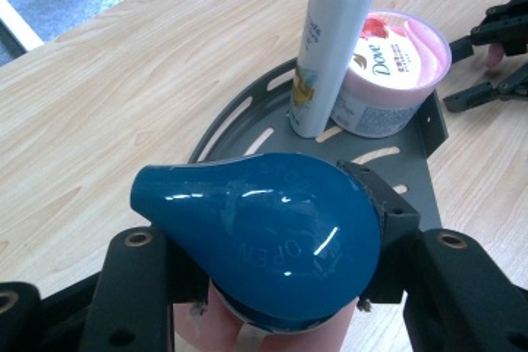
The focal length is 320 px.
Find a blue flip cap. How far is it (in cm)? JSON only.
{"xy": [264, 235], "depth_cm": 7.0}
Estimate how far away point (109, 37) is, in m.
0.381
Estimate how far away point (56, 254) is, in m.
0.266
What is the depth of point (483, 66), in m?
0.357
